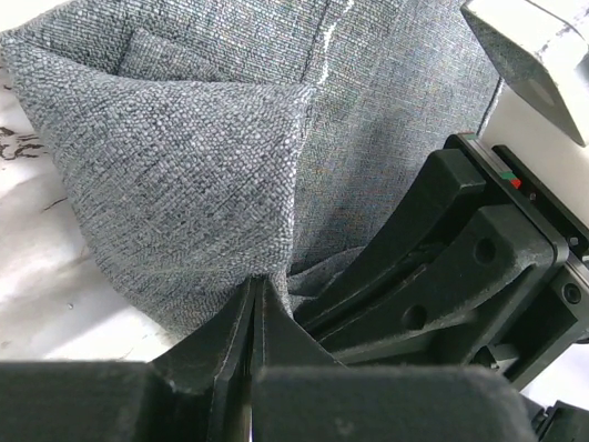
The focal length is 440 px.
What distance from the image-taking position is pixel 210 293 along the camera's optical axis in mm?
130

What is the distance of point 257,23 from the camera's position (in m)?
0.141

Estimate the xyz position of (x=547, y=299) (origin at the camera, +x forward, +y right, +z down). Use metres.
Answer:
(0.137, 0.078, 0.024)

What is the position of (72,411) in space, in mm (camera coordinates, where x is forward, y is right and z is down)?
(30, -16, 14)

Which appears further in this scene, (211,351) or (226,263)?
(226,263)

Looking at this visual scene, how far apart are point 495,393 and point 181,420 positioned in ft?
0.101

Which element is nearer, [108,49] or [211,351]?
[211,351]

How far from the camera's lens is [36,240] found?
0.383 feet

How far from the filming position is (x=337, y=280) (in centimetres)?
17.5

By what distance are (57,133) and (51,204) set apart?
24 mm

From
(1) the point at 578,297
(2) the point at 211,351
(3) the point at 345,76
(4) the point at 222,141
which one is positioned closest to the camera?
(2) the point at 211,351

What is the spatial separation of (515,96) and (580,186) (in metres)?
0.039

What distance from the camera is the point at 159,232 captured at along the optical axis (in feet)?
0.374

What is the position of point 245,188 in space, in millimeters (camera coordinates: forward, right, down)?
(106, -12, -8)

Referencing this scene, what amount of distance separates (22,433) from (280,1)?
5.72 inches

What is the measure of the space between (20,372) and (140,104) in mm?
82

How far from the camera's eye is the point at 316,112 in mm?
172

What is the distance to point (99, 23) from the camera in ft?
0.360

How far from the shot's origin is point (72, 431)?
2.9cm

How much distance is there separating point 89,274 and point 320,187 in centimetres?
9.9

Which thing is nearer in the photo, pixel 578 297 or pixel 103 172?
pixel 103 172

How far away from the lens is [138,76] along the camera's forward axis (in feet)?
0.397

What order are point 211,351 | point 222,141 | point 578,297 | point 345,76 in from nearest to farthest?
point 211,351 → point 222,141 → point 578,297 → point 345,76
